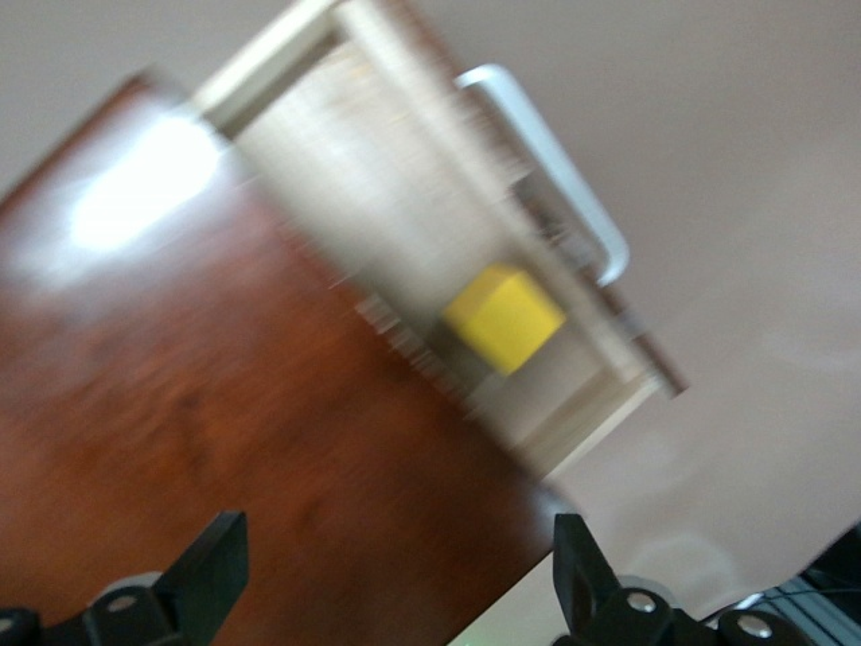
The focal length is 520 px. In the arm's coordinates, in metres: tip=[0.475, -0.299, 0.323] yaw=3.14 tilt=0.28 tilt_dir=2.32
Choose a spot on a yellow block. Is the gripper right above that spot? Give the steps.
Yellow block: pixel (503, 315)
Spot straight below the gripper: (371, 382)
Error right in the picture ≈ 0.089 m
Error up in the picture ≈ 0.019 m
Picture right, in the arm's axes = (cos(yaw), sin(yaw)) = (cos(3.14), sin(3.14)) = (-1.000, 0.002)
Picture up, in the arm's axes = (-sin(yaw), cos(yaw)) = (-0.002, -1.000)
Move = error right × picture right + error up × picture up = 0.089 × (-1.000, 0.002) + 0.019 × (-0.002, -1.000) = (-0.089, -0.019) m
Target = tip + move = (0.475, -0.299) + (-0.089, -0.019) = (0.386, -0.318) m
Distance to move = √((-0.089)² + (-0.019)²) = 0.091 m
Lined up (within 0.02 m)? 0.091 ≥ 0.02, so no
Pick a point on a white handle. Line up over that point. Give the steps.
White handle: pixel (572, 187)
Spot straight below the gripper: (371, 382)
Error right in the picture ≈ 0.207 m
Error up in the picture ≈ 0.091 m
Picture right, in the arm's axes = (cos(yaw), sin(yaw)) = (cos(3.14), sin(3.14)) = (-1.000, 0.002)
Picture up, in the arm's axes = (-sin(yaw), cos(yaw)) = (-0.002, -1.000)
Move = error right × picture right + error up × picture up = 0.207 × (-1.000, 0.002) + 0.091 × (-0.002, -1.000) = (-0.207, -0.091) m
Target = tip + move = (0.475, -0.299) + (-0.207, -0.091) = (0.268, -0.390) m
Distance to move = √((-0.207)² + (-0.091)²) = 0.226 m
Lined up already (within 0.02 m)? 0.226 ≥ 0.02, so no
